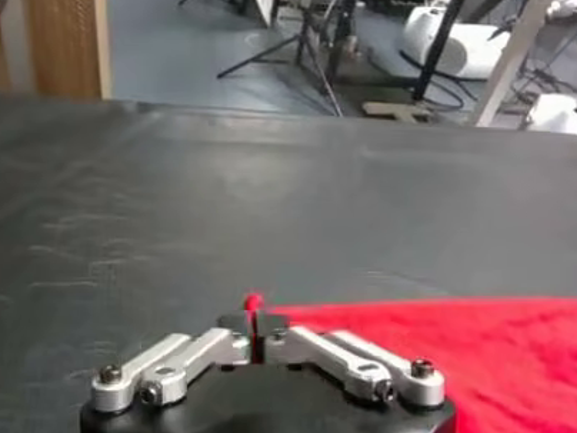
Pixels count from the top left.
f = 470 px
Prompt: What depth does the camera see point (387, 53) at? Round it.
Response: 288 cm.

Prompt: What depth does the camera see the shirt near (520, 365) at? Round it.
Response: 24 cm.

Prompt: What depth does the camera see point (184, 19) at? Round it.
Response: 275 cm.

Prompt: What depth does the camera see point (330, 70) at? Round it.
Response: 219 cm.

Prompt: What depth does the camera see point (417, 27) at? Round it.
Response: 273 cm.

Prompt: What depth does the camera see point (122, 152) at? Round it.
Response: 30 cm.

